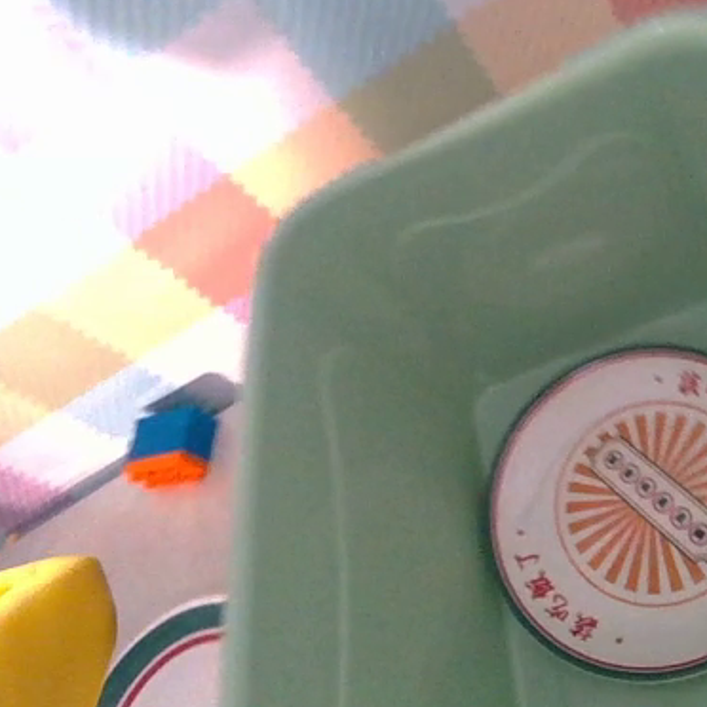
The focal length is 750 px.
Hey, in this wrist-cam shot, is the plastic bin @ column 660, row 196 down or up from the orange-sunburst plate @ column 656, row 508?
Up

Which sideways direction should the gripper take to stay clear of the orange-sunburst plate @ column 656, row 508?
Left

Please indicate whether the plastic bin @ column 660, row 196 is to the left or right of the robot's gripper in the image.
Right

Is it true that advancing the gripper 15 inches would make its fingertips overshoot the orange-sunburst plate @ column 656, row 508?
Yes

